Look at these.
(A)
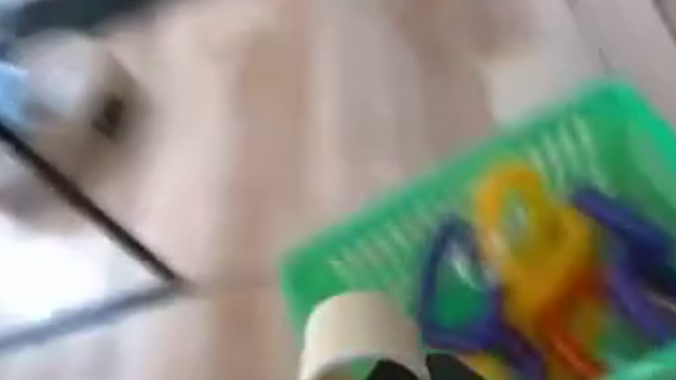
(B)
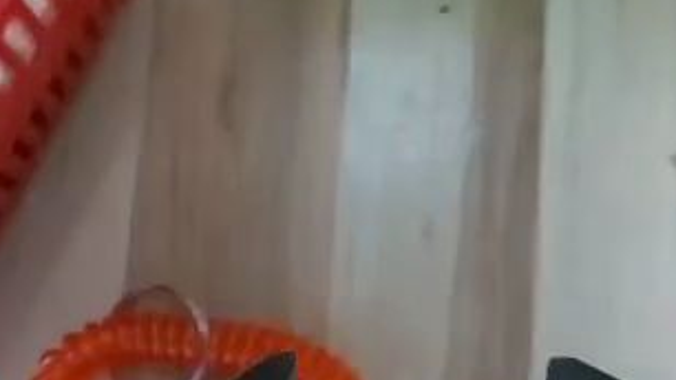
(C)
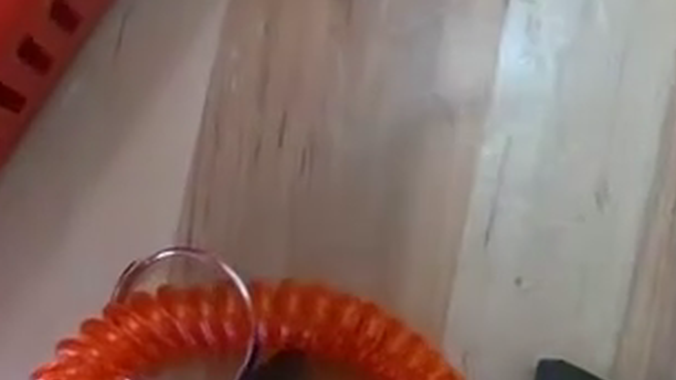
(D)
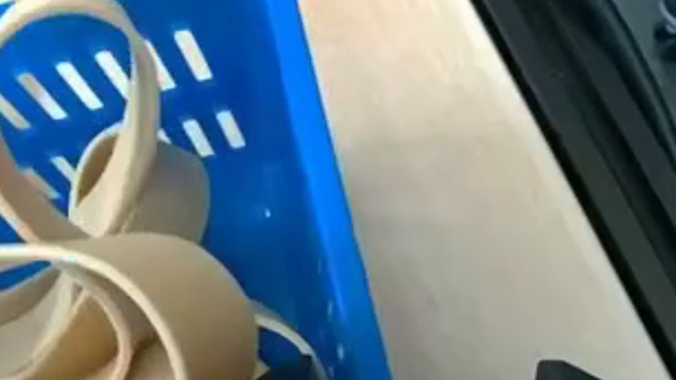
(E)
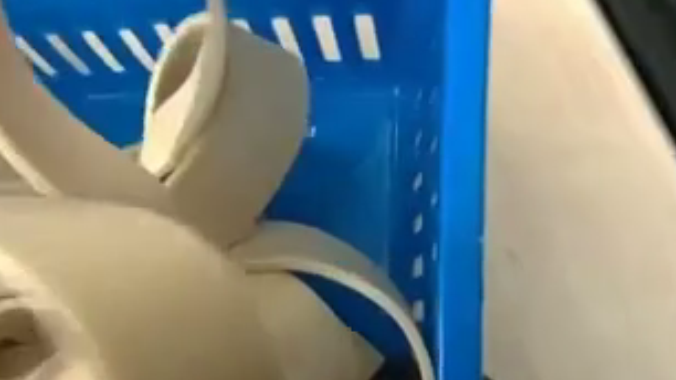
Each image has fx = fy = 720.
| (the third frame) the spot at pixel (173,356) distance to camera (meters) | 0.092 |
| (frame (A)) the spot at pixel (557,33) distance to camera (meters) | 0.380 |
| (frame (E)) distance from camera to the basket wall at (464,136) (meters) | 0.085 |
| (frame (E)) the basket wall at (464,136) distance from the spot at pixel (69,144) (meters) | 0.060 |
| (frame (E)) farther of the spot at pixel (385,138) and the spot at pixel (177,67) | spot at pixel (385,138) |
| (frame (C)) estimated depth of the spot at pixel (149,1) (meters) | 0.098 |
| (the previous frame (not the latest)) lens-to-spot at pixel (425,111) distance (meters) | 0.167 |
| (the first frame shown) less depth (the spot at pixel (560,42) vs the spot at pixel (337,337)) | spot at pixel (337,337) |
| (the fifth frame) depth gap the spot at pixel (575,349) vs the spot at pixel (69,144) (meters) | 0.024 |
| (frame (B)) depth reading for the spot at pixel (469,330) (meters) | 0.150 |
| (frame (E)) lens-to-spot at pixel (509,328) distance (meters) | 0.135 |
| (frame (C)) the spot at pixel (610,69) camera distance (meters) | 0.092 |
